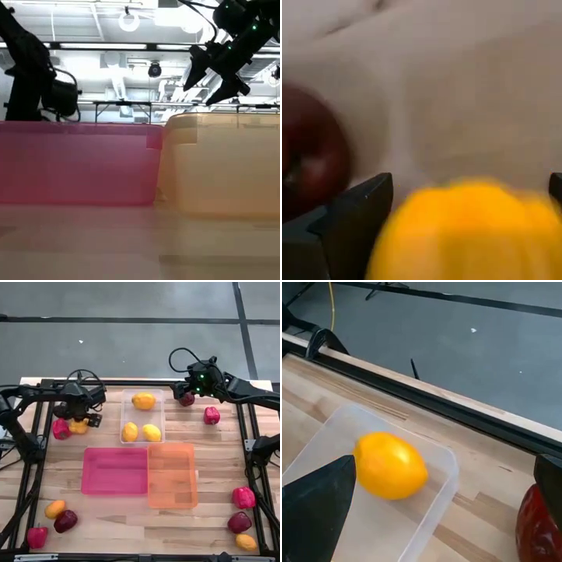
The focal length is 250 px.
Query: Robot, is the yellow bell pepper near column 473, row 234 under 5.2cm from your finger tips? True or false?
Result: true
